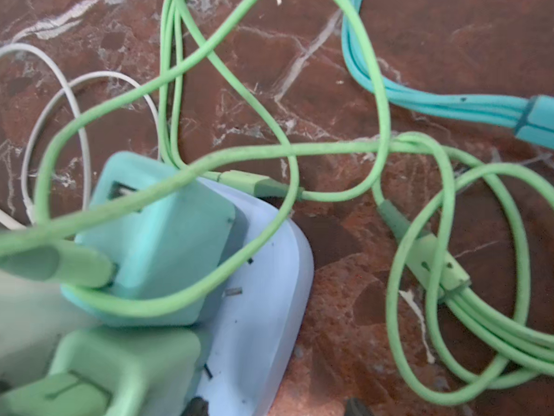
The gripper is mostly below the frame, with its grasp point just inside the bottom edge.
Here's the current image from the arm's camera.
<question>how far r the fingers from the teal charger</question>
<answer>0.055 m</answer>
